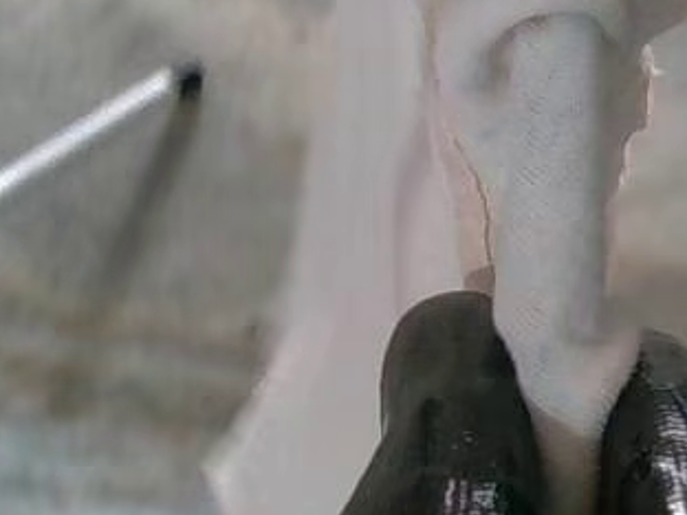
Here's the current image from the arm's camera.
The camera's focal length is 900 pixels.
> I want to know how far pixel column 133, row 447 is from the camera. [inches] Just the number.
29.5
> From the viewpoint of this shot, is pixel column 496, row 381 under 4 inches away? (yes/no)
Yes
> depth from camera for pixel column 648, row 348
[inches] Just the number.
2.8
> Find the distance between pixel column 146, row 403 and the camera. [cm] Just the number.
75.7
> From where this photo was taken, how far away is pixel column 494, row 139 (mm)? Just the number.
76
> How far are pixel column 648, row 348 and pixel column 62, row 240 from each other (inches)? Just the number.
31.0
